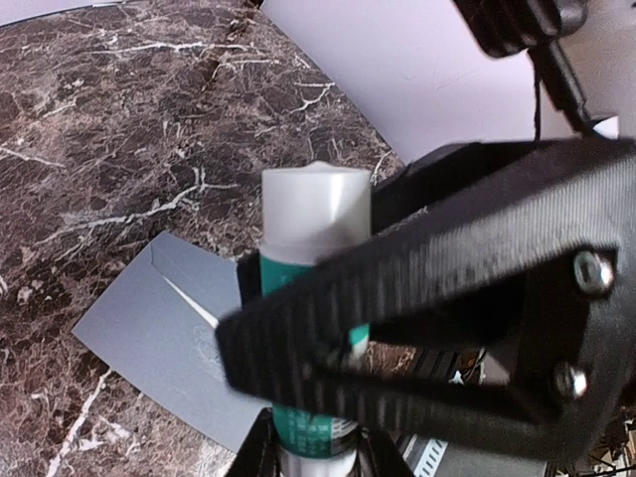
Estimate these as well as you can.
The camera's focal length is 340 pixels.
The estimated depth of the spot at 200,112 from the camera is 40 cm.
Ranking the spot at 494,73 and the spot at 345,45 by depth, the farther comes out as the spot at 345,45.
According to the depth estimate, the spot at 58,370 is 20 cm from the camera.
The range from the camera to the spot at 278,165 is 44 cm.
